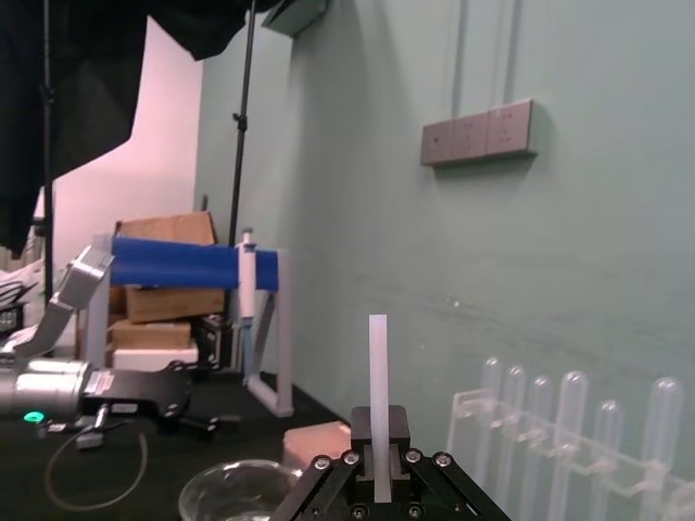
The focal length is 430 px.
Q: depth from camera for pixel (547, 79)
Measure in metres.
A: roughly 0.731 m
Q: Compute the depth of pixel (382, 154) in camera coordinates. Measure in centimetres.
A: roughly 109.5 cm
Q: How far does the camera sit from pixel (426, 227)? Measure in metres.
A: roughly 0.958 m
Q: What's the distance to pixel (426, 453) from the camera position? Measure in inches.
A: roughly 36.5 in
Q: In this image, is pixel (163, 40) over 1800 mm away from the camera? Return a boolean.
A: true
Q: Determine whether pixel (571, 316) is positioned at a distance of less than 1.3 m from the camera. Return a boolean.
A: true
